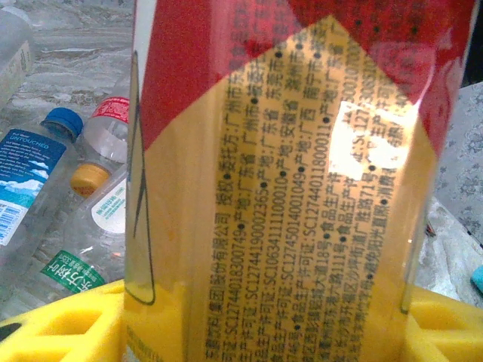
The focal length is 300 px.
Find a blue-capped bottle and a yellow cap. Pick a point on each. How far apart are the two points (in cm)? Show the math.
Blue-capped bottle: at (38, 154), depth ≈ 22.2 cm
Yellow cap: at (89, 176), depth ≈ 24.3 cm
Offset across the image ≈ 3.3 cm
Depth offset = 24.3 − 22.2 = 2.1 cm
Straight-line distance = √(offset across the image² + depth offset²) = √(3.3² + 2.1²) = 3.9 cm
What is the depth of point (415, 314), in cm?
6.6
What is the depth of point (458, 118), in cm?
55.7
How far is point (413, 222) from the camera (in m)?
0.054
